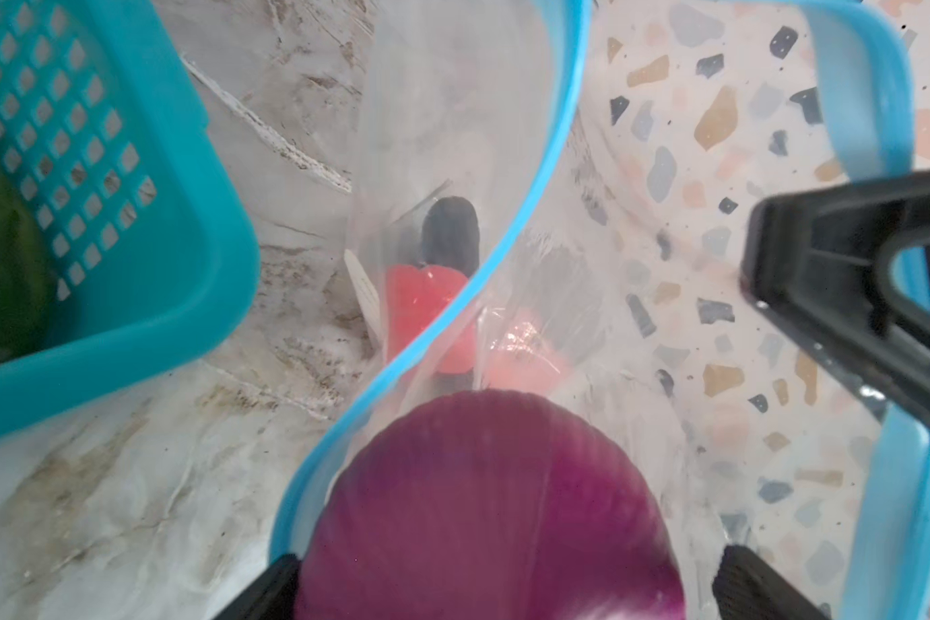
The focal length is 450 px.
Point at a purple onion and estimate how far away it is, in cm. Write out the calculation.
Position in the image: (489, 527)
Endpoints: (309, 546), (671, 546)
Size in pixels = 671 - 309 = 362 px
True size: about 6.2 cm
Distance = focal length * true size / size in pixels = 450 * 6.2 / 362 = 7.7 cm
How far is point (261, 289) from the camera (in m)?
0.24
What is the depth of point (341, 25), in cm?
34.4
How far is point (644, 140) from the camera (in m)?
0.56
